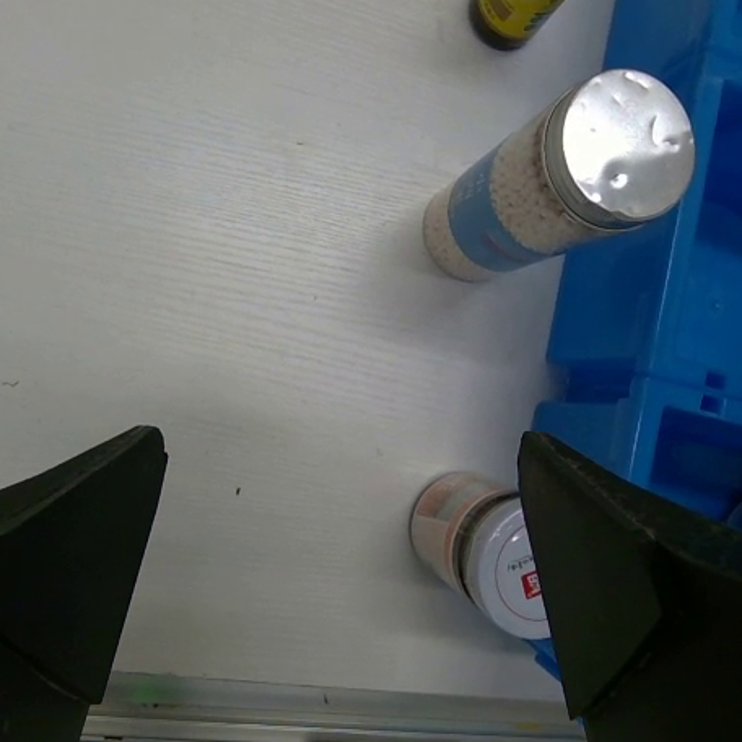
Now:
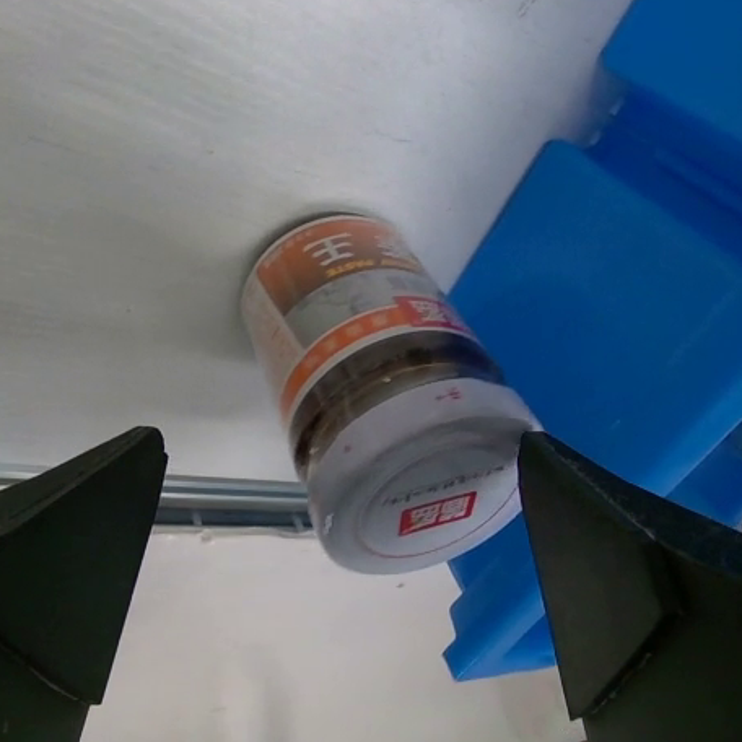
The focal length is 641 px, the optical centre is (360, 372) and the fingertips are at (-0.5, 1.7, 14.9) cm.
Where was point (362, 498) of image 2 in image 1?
[494, 566]
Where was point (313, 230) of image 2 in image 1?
[440, 482]
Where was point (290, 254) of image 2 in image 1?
[432, 494]
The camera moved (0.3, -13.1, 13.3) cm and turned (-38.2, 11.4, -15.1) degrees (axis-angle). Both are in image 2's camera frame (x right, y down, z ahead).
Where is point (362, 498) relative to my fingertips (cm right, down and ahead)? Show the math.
Same point in image 1: (494, 566)
Lens distortion: small
Without the rotation = (494, 566) rotated by (38.2, -11.4, 15.1) degrees = (366, 137)
Parallax in y = 137 − 498 = -361 px
Pixels from centre = 137 − 372 = -235 px
Depth = (focal length × move down − pixels from centre × move ahead) ÷ parallax = (641 × (-13.1) − (-235) × 13.3) ÷ (-361) = (-8397.1 − (-3125.5)) ÷ (-361) = -5271.6 ÷ (-361) = 14.6 cm
Right of the camera = (x − centre x) × depth ÷ focal length = (362 − 360) × 14.6 ÷ 641 = 0.0 cm
Down from the camera = (y − centre y) × depth ÷ focal length = (498 − 372) × 14.6 ÷ 641 = 2.9 cm
Offset = (right, down, depth) − fingertips = (0.0, 2.9, 14.6) − (-0.5, 1.7, 14.9) = (0.5, 1.2, -0.3) cm
Between the fingers? yes
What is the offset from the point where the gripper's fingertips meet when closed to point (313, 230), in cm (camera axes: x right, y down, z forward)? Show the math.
Same point in image 1: (440, 482)
Lens distortion: small
Without the rotation = (440, 482) rotated by (38.2, -11.4, 15.1) degrees = (338, 31)
Parallax in y = 31 − 230 = -199 px
Pixels from centre = 31 − 372 = -341 px
Depth = (focal length × move down − pixels from centre × move ahead) ÷ parallax = (641 × (-13.1) − (-341) × 13.3) ÷ (-199) = (-8397.1 − (-4535.3)) ÷ (-199) = -3861.8 ÷ (-199) = 19.4 cm
Right of the camera = (x − centre x) × depth ÷ focal length = (313 − 360) × 19.4 ÷ 641 = -1.4 cm
Down from the camera = (y − centre y) × depth ÷ focal length = (230 − 372) × 19.4 ÷ 641 = -4.3 cm
Offset = (right, down, depth) − fingertips = (-1.4, -4.3, 19.4) − (-0.5, 1.7, 14.9) = (-0.9, -6.0, 4.5) cm
Between the fingers? no
